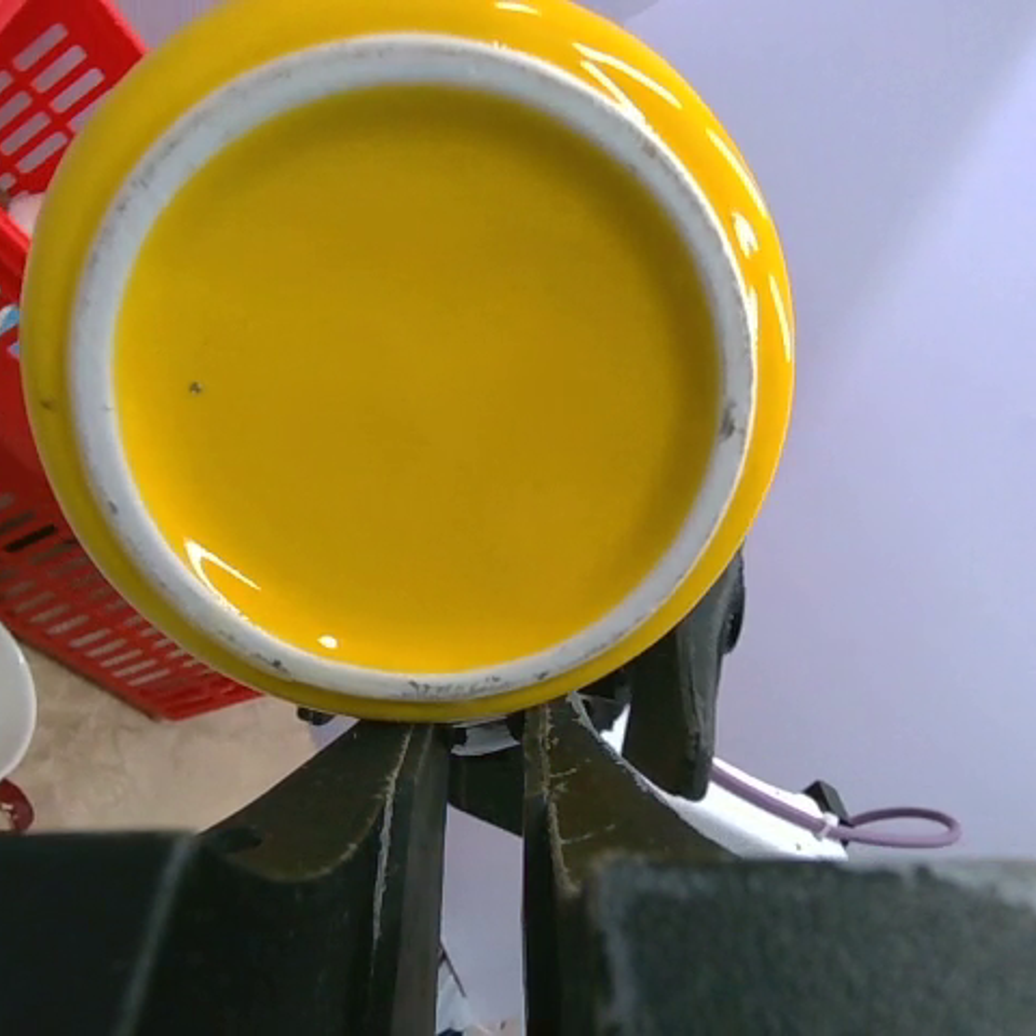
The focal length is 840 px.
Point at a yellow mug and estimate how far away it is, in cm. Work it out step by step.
Pixel: (406, 318)
Edge pixels: (22, 360), (791, 360)
Apparent size = 791 - 22 = 769 px
Physical size ≈ 7.8 cm
Depth = focal length · physical size / apparent size = 840 · 7.8 / 769 = 8.5 cm
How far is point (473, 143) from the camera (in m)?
0.08
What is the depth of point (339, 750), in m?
0.10
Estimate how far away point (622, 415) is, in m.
0.09
